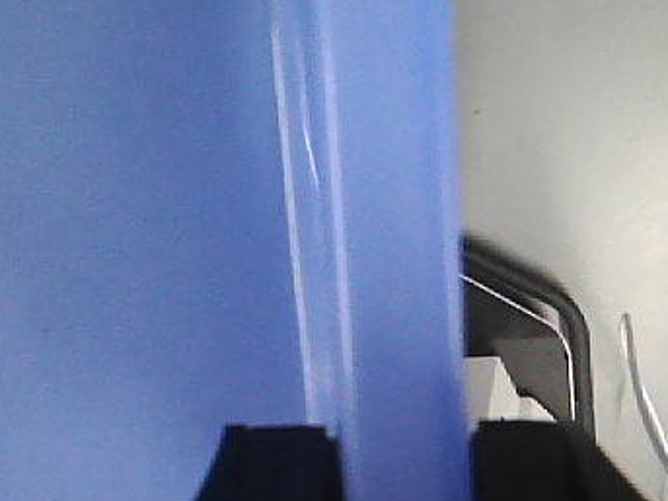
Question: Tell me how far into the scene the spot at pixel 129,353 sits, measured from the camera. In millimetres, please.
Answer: roughly 201 mm

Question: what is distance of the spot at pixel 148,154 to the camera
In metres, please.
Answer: roughly 0.192 m

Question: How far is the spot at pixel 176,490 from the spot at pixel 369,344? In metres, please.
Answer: roughly 0.109 m

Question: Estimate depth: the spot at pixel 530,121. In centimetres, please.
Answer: roughly 104.5 cm

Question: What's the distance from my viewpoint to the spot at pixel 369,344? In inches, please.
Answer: roughly 4.5 in

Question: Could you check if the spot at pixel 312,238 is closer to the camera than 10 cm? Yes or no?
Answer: no

